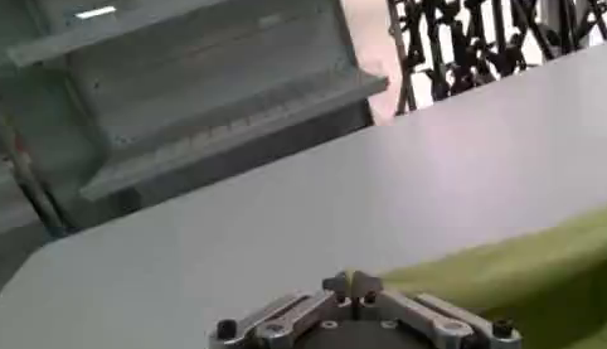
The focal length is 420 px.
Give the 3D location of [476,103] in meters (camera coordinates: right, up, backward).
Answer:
(0.265, 0.108, -0.622)

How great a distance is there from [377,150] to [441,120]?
0.115 metres

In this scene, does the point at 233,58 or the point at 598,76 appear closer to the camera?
the point at 598,76

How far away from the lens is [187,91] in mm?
1435

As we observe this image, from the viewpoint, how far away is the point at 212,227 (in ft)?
1.730

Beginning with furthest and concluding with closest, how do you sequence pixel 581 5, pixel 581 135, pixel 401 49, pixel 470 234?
pixel 581 5 → pixel 401 49 → pixel 581 135 → pixel 470 234

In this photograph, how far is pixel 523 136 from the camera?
485 millimetres

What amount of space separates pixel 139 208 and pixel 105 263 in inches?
39.76

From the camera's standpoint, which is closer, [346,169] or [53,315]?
[53,315]

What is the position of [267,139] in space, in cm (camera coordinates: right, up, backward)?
(-12.5, 12.5, -149.0)

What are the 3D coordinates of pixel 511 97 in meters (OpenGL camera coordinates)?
(0.313, 0.115, -0.606)

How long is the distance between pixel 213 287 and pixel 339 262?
127mm

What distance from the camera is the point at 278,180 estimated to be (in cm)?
59.5

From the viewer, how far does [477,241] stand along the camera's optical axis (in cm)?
34.3

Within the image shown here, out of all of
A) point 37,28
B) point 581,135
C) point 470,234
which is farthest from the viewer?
point 37,28

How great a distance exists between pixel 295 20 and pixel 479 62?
0.637 metres

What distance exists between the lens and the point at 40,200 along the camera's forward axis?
100.6 centimetres

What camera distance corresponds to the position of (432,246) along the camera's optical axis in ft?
1.171

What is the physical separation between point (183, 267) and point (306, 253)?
5.73 inches

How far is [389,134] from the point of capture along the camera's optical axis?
0.622m

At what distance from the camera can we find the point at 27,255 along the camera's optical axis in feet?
4.778

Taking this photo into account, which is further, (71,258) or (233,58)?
(233,58)

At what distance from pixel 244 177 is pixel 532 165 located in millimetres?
402
